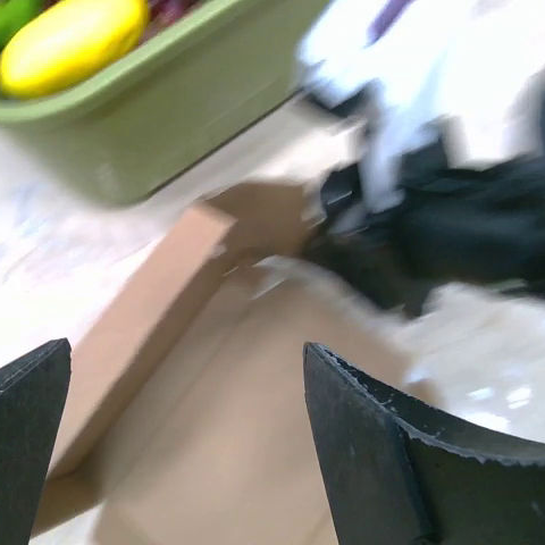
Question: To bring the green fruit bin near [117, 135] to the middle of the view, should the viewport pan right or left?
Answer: Left

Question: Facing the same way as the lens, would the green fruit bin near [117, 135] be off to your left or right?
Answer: Left

